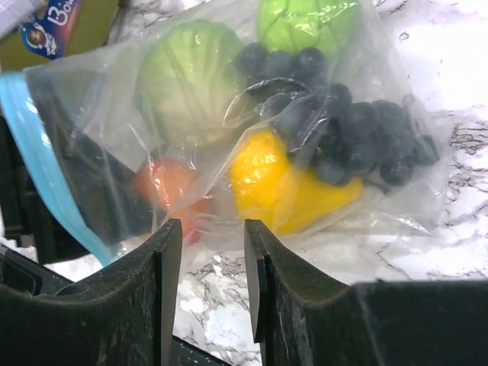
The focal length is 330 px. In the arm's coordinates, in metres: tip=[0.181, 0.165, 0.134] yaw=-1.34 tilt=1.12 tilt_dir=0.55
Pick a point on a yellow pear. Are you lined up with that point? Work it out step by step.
Yellow pear: at (277, 187)
Where the gripper would land if it went straight down: (286, 228)
Error right in the picture ~ 0.005 m, after correcting for the viewing angle (in raw pixels, the point is left of the landing spot)
Error up in the picture ~ 0.024 m
Picture right, in the arm's axes = (cos(yaw), sin(yaw)) = (cos(-1.34), sin(-1.34)) = (0.229, -0.973)
Picture up, in the arm's axes = (-sin(yaw), cos(yaw)) = (0.973, 0.229)
Move = error right * picture right + error up * picture up = 0.005 * (0.229, -0.973) + 0.024 * (0.973, 0.229) = (0.024, 0.001) m
Goal = tip + move = (0.181, 0.165) + (0.024, 0.001) = (0.205, 0.166) m
Length of the move = sqrt(0.024**2 + 0.001**2) = 0.024 m
Lined up (within 0.02 m)? 0.024 >= 0.02, so no
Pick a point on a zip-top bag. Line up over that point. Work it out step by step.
Zip-top bag: at (246, 129)
Where the gripper would land if it went straight down: (286, 228)
Error right in the picture ~ -0.010 m
Error up in the picture ~ 0.060 m
Picture right, in the arm's axes = (cos(yaw), sin(yaw)) = (cos(-1.34), sin(-1.34)) = (0.229, -0.973)
Picture up, in the arm's axes = (-sin(yaw), cos(yaw)) = (0.973, 0.229)
Move = error right * picture right + error up * picture up = -0.010 * (0.229, -0.973) + 0.060 * (0.973, 0.229) = (0.056, 0.023) m
Goal = tip + move = (0.181, 0.165) + (0.056, 0.023) = (0.237, 0.188) m
Length of the move = sqrt(0.056**2 + 0.023**2) = 0.061 m
Lined up to begin with (within 0.02 m)? 0.061 >= 0.02, so no
